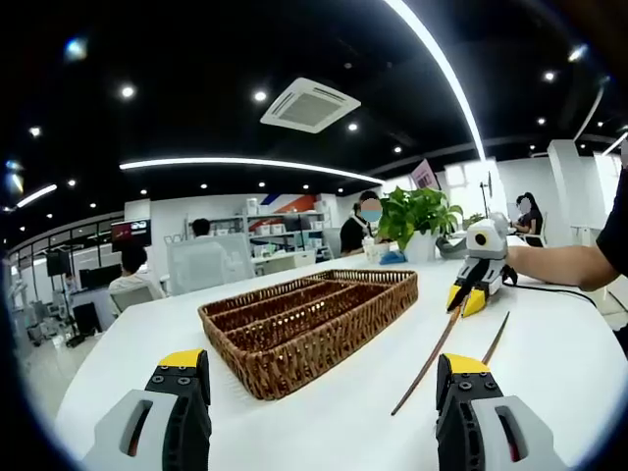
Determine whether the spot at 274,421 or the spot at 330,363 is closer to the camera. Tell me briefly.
The spot at 274,421 sits closer.
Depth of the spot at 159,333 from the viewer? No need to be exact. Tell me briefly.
Roughly 301 millimeters from the viewpoint.
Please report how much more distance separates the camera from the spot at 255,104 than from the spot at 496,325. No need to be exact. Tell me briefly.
The spot at 255,104 sits 1734 millimeters further back.
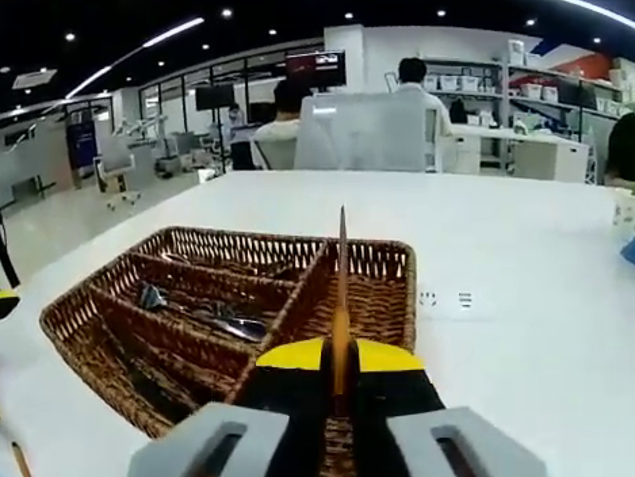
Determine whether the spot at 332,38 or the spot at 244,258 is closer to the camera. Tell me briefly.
The spot at 244,258 sits closer.
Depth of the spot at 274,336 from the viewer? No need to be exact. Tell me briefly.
Roughly 195 millimeters from the viewpoint.
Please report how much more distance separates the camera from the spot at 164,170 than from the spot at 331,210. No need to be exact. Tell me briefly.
The spot at 164,170 sits 3805 millimeters further back.
